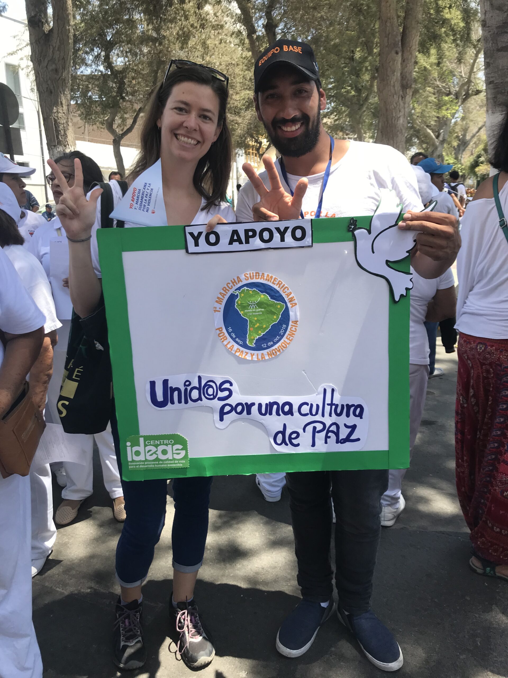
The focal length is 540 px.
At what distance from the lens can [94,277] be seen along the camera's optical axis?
1.79 m

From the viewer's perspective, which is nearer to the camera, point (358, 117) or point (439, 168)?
point (439, 168)

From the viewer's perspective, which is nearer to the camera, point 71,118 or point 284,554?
point 284,554

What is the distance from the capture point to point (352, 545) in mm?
2102

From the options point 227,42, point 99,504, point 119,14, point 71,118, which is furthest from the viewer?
point 227,42

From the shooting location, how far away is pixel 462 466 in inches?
111

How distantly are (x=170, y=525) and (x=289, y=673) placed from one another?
4.42 ft

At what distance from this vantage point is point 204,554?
2980 millimetres

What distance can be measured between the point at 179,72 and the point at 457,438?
86.7 inches

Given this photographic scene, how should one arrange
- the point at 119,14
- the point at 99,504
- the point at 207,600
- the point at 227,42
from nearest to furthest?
the point at 207,600
the point at 99,504
the point at 119,14
the point at 227,42

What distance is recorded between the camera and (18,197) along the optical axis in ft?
16.1

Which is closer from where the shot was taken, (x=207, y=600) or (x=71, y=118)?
(x=207, y=600)

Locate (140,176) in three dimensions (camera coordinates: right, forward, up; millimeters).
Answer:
(-385, 1831, 551)

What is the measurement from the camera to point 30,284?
8.04ft

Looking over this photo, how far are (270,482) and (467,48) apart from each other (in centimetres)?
1939

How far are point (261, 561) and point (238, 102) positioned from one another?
20723 millimetres

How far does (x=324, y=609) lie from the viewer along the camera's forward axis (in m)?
2.30

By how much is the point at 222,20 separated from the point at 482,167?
36556 millimetres

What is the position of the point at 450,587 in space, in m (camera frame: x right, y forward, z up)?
(0.95, 2.60, -1.19)

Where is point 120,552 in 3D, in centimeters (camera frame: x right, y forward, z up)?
(-53, 212, -84)

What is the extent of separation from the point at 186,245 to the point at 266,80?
75 centimetres

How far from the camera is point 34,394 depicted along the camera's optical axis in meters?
2.35

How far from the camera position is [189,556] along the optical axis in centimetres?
217
